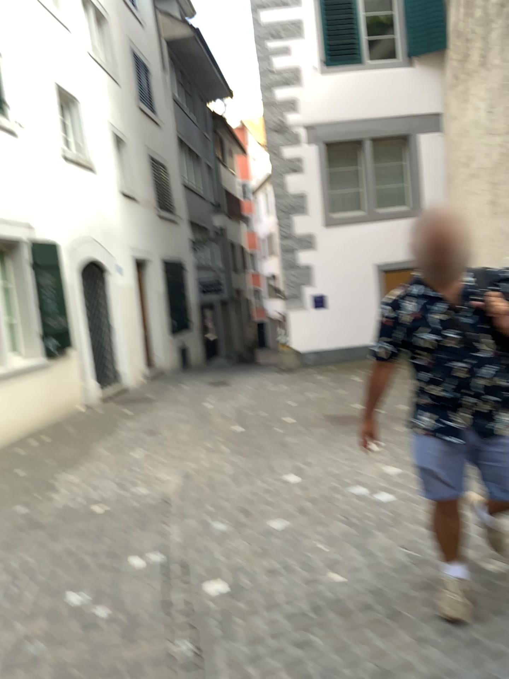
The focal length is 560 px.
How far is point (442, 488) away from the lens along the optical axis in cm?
226

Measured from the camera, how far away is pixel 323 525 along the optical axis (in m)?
3.39

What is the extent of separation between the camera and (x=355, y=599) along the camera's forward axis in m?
2.54

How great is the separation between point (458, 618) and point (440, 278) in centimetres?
137

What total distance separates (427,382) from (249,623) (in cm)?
132

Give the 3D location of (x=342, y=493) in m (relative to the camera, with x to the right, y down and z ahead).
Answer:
(0.60, 1.10, 3.85)

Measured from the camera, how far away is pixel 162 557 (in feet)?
11.0

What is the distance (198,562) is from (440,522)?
1351 millimetres

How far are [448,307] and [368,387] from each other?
19.8 inches

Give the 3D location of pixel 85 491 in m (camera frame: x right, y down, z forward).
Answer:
(-1.44, 1.36, 4.83)

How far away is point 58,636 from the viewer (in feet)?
8.46

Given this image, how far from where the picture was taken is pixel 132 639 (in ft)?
8.22

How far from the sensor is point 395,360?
2.41m

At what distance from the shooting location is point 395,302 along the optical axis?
2.37 m

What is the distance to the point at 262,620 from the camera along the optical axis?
8.22ft

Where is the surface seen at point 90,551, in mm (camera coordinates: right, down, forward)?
(-1023, 1376, 3537)
